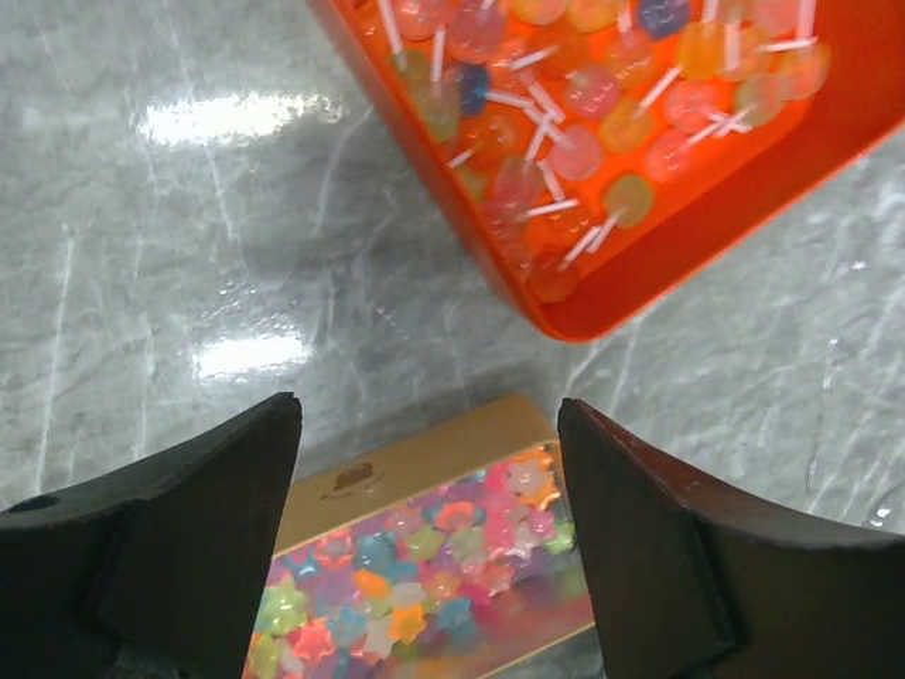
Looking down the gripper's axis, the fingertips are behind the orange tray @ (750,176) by 13.8 cm.
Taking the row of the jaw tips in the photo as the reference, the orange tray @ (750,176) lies above it.
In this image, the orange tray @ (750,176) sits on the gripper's right.
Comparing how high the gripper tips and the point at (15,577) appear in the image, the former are higher.
